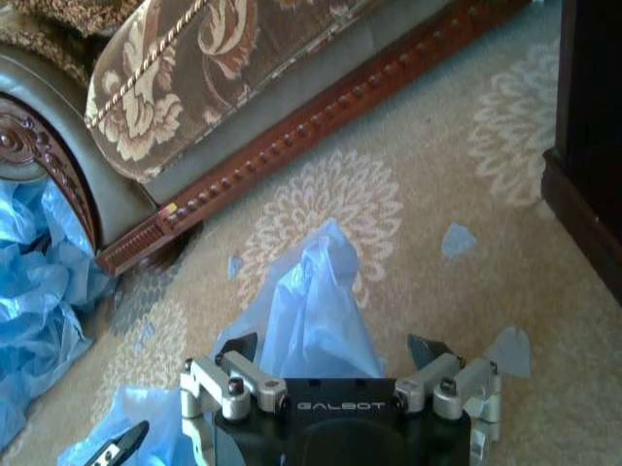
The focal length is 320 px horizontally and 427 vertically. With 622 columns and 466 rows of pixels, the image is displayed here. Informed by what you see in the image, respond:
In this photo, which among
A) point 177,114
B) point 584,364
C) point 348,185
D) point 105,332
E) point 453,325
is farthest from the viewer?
point 105,332

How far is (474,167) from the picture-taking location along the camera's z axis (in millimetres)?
652

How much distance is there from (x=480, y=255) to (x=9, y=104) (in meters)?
1.019

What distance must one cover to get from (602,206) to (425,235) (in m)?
0.268

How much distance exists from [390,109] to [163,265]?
801 mm

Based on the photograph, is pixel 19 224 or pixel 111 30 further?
pixel 19 224

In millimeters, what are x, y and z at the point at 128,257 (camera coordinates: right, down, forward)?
(-565, 42, 956)

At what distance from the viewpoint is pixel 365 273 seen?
0.657 metres

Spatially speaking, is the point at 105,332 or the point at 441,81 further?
the point at 105,332

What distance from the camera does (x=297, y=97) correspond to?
77.0cm

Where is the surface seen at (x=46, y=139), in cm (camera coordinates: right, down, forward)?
(-64.0, -17.9, 74.6)

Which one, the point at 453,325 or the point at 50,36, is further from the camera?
the point at 50,36

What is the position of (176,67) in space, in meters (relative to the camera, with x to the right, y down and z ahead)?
(-0.280, -0.261, 0.636)

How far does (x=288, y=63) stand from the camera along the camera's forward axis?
648 mm

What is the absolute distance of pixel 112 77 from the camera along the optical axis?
658 mm

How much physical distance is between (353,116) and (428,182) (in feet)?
0.756

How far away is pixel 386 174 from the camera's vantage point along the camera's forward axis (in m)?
0.768

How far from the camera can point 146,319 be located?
952 mm

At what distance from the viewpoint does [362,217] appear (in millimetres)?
736

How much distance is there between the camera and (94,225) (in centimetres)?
89.2

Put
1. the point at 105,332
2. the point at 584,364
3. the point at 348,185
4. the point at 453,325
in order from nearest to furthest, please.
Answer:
the point at 584,364 → the point at 453,325 → the point at 348,185 → the point at 105,332

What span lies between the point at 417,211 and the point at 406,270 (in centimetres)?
11.2

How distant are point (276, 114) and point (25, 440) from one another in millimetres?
1032
